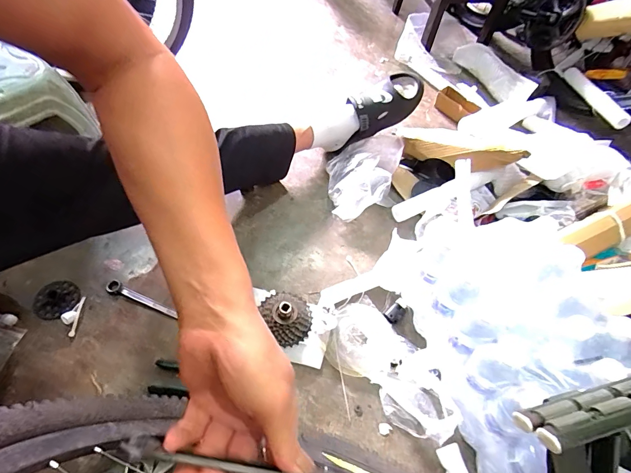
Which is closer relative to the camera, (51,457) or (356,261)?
(51,457)

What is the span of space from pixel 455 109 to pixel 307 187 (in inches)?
21.44

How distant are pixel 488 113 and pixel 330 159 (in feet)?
1.649

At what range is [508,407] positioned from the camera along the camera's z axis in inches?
18.75

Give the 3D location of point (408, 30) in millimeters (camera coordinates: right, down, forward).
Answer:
(333, -734, 1277)

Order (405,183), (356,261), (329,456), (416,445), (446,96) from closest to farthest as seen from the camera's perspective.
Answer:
(329,456)
(416,445)
(356,261)
(405,183)
(446,96)

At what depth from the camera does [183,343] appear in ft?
0.864

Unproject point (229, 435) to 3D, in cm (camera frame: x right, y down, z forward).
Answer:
(-6.7, 15.5, 27.9)

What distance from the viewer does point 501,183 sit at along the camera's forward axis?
87.1cm

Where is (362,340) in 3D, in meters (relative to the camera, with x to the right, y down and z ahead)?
(0.090, 0.199, 0.682)

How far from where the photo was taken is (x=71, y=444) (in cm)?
34.4

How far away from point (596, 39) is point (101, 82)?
1417 millimetres

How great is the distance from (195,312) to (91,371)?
1.562 feet

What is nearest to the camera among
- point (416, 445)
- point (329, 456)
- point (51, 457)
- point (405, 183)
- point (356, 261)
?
point (51, 457)

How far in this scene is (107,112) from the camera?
28.7 cm

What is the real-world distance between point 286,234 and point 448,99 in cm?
69.8

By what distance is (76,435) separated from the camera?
35.7 centimetres

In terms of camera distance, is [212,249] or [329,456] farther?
[329,456]

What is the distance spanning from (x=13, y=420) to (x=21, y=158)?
11.86 inches

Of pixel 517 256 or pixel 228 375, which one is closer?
pixel 228 375

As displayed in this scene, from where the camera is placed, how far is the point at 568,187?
2.762 feet

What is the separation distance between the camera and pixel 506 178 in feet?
2.827

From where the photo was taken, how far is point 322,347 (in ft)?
2.174
